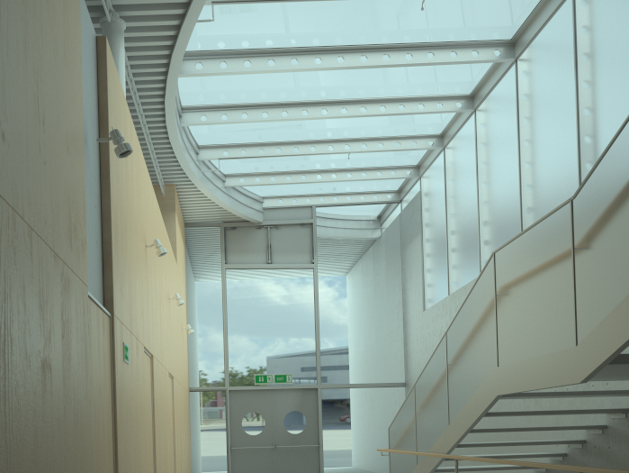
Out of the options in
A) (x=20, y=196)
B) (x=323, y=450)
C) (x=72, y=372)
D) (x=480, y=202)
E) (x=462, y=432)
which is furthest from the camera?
(x=323, y=450)

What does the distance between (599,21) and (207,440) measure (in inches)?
431

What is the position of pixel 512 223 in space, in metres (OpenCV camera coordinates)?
(2.70, -0.14, 10.76)

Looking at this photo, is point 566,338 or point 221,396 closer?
point 566,338

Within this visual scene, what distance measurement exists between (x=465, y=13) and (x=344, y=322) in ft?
26.5

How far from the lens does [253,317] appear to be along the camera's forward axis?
16560 mm

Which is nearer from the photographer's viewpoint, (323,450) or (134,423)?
(134,423)

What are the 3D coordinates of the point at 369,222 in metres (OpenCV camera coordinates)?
(1.21, -0.27, 17.38)

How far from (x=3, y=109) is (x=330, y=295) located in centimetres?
1393

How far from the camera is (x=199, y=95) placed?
1170 centimetres

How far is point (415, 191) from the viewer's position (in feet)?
53.5

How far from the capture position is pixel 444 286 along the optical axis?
45.8 ft

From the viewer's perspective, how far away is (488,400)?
264 inches

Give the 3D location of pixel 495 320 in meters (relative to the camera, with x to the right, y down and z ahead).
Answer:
(1.58, 0.72, 6.67)

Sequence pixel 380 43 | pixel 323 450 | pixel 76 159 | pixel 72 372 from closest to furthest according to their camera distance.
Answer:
1. pixel 72 372
2. pixel 76 159
3. pixel 380 43
4. pixel 323 450

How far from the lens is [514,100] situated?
35.9 ft

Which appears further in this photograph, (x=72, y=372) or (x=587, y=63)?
(x=587, y=63)

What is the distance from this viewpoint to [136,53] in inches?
359

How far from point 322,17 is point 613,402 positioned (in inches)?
218

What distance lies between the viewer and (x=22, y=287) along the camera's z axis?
10.4 feet

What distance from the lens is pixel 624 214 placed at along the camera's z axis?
4.62m

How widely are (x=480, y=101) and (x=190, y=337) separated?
25.2ft

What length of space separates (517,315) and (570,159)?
349 cm
